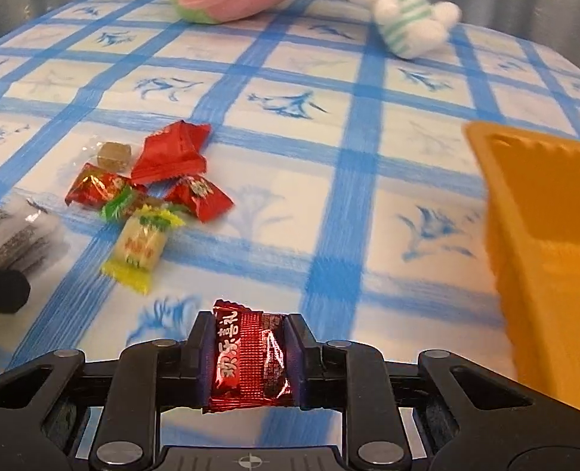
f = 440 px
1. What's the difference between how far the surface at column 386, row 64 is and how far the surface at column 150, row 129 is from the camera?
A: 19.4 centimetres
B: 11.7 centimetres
B: 11.7 centimetres
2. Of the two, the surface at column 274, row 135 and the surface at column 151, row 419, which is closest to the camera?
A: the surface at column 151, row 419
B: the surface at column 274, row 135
A: the surface at column 151, row 419
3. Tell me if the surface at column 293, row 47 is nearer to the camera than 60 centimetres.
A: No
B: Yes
B: Yes
